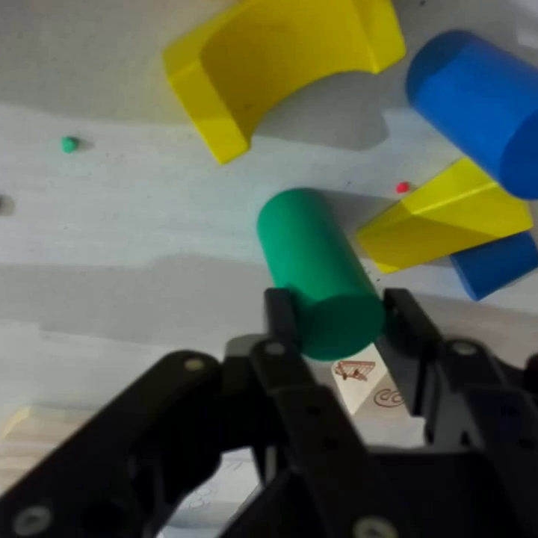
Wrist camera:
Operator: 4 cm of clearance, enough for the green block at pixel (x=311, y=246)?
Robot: yes
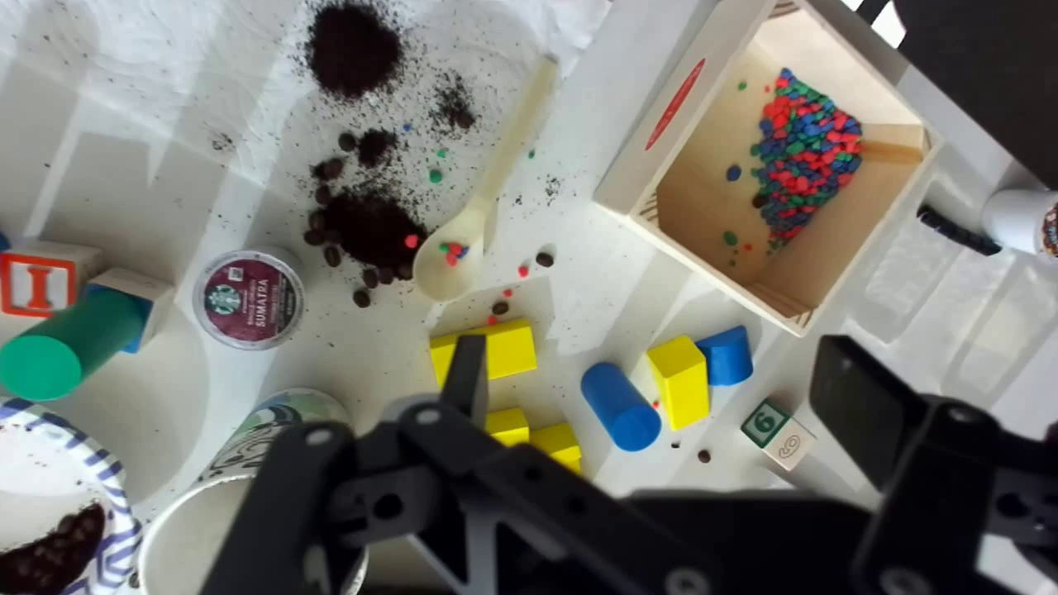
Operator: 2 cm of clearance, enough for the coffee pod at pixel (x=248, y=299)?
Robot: no
